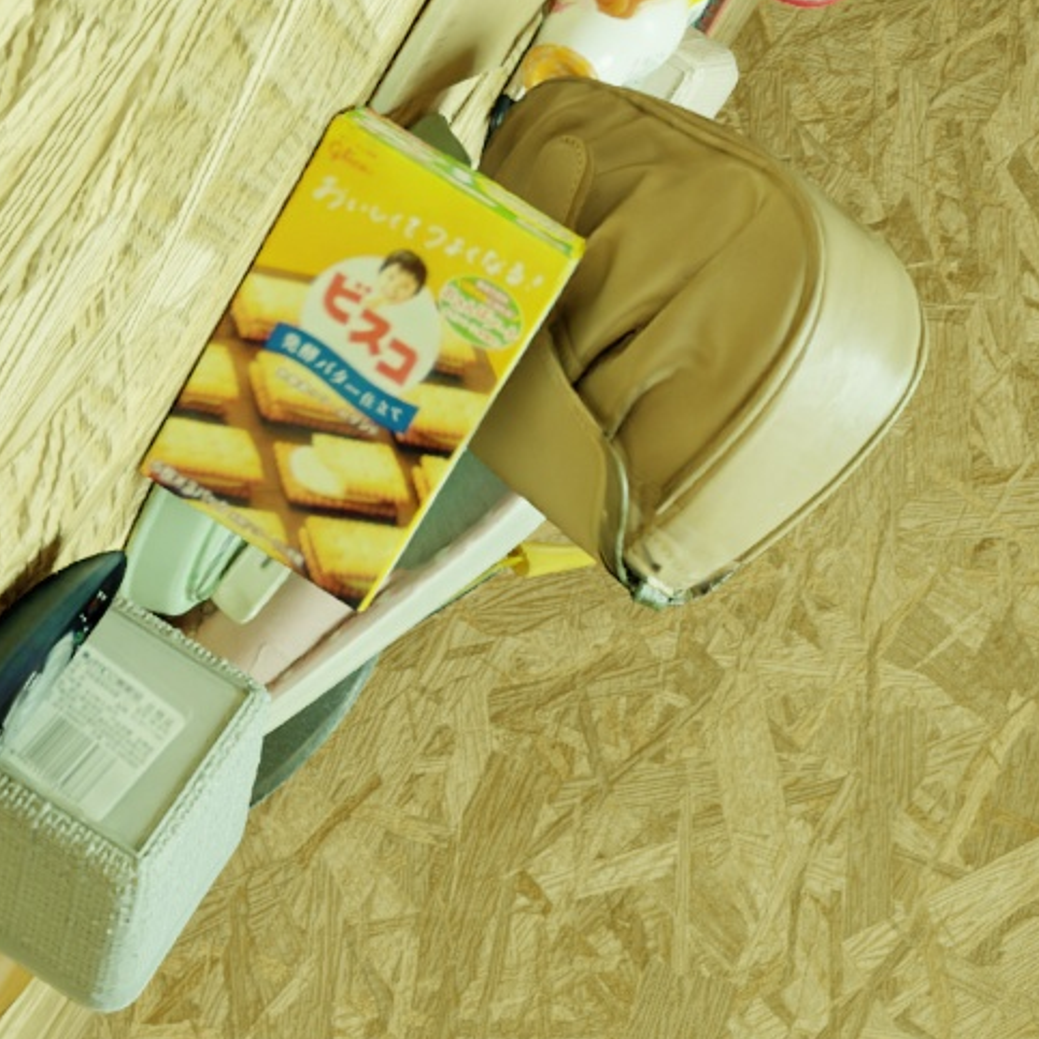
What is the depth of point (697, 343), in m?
0.627
